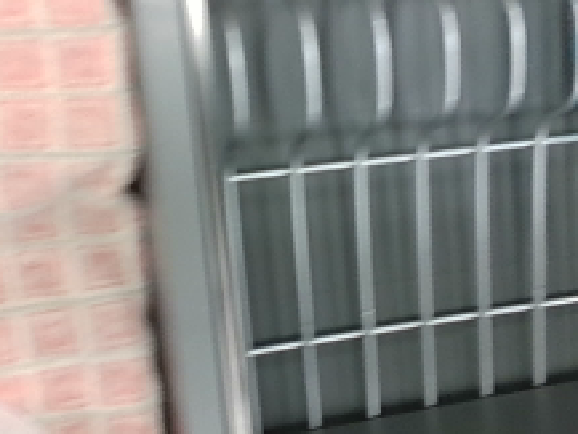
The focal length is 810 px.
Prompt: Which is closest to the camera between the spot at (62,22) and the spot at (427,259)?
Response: the spot at (62,22)

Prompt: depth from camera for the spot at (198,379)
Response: ~0.296 m

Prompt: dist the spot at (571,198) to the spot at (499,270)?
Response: ~0.051 m

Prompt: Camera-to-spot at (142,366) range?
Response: ~0.308 m

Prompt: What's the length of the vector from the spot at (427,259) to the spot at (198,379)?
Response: ~0.157 m

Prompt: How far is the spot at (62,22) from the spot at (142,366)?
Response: ~0.129 m

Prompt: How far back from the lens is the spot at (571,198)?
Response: ~0.420 m

